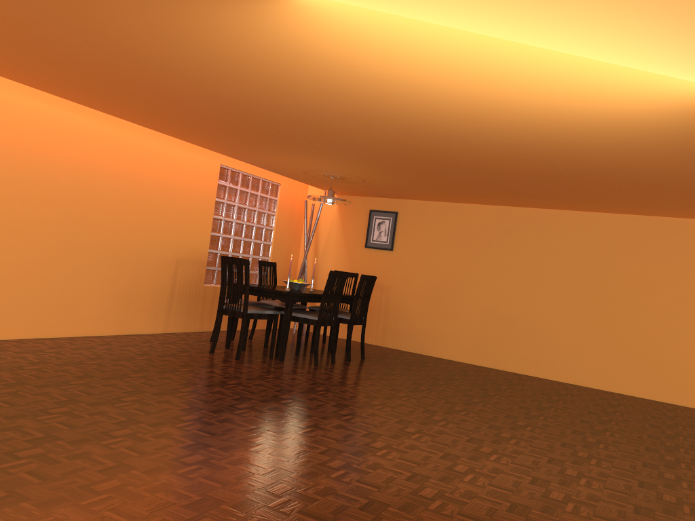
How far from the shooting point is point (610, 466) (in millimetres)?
3110

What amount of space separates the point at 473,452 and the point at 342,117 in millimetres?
2002

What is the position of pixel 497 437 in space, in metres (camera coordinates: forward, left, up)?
(3.40, -0.85, -1.00)

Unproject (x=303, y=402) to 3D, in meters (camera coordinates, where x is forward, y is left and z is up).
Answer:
(3.61, 0.27, -0.85)

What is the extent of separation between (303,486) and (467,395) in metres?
2.54

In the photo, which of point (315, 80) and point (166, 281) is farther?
point (166, 281)

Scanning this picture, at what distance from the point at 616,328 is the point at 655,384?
0.60 m

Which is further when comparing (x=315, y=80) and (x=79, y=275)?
(x=79, y=275)

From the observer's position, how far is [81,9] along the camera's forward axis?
2402 mm

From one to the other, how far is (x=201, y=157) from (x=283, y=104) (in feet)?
8.62

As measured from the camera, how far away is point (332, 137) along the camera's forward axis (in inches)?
163

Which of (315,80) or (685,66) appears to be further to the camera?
(315,80)

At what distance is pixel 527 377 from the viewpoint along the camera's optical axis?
597 centimetres

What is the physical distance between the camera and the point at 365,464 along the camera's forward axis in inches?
103

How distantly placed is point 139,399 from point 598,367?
4.43m

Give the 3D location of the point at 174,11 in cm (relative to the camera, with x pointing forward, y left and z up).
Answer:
(229, 66, 95)

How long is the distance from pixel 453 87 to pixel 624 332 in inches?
157

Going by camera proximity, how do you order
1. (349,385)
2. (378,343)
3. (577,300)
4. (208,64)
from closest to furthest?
(208,64) < (349,385) < (577,300) < (378,343)

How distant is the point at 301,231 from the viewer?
24.7ft

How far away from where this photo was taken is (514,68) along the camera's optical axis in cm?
240

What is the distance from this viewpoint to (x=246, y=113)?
3.78 meters

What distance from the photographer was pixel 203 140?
4.92 metres

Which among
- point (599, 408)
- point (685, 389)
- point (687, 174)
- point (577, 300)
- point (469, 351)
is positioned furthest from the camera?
point (469, 351)
